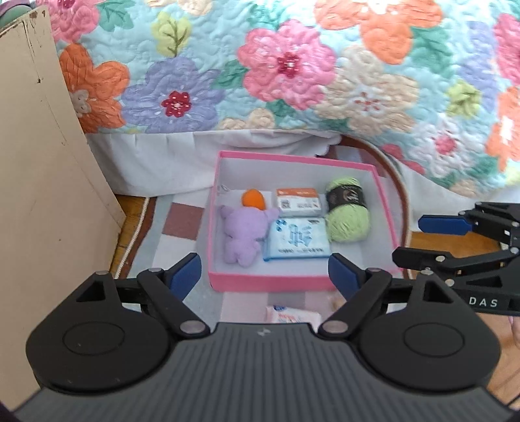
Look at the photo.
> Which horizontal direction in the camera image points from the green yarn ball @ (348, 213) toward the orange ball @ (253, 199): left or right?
left
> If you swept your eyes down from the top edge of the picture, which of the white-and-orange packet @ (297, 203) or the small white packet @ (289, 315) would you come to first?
the white-and-orange packet
